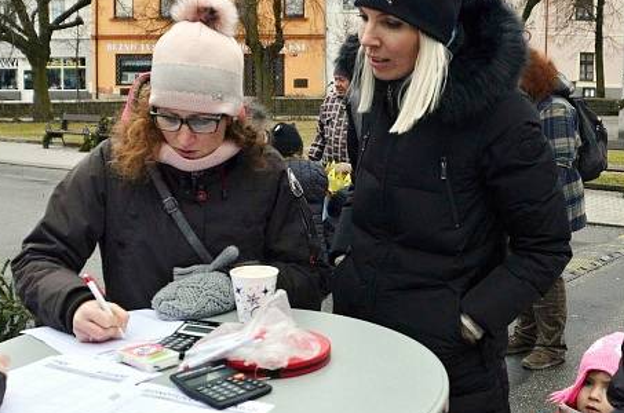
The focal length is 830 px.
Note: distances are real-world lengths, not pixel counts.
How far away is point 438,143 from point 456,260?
0.33 metres

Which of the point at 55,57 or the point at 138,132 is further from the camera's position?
the point at 55,57

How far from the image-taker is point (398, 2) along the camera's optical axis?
2236 millimetres

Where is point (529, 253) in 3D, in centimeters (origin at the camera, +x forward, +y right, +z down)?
(231, 61, 13)

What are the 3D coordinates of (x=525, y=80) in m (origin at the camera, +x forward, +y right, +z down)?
(4.80, 1.25, -0.74)

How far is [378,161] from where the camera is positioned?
7.72 ft

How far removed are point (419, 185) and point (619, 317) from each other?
4.72 metres

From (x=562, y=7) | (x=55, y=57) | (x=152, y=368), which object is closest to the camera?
(x=152, y=368)

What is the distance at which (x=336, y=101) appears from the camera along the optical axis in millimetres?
6974

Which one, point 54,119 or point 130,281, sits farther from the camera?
point 54,119

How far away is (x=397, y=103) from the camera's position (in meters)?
2.35

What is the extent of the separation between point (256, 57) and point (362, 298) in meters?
26.4

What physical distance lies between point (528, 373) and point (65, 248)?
3518 millimetres

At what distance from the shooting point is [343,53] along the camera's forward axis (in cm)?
273

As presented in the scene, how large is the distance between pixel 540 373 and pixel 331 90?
10.0ft

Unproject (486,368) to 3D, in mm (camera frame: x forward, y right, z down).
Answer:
(2318, 493, 456)

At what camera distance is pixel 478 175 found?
227 centimetres

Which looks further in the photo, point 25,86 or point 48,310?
point 25,86

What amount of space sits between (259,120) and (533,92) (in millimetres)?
2641

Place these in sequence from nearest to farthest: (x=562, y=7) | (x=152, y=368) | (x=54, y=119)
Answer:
(x=152, y=368)
(x=54, y=119)
(x=562, y=7)

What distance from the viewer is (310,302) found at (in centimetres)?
258

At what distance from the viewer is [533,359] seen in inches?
207

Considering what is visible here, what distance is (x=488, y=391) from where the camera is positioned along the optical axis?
2.31 meters
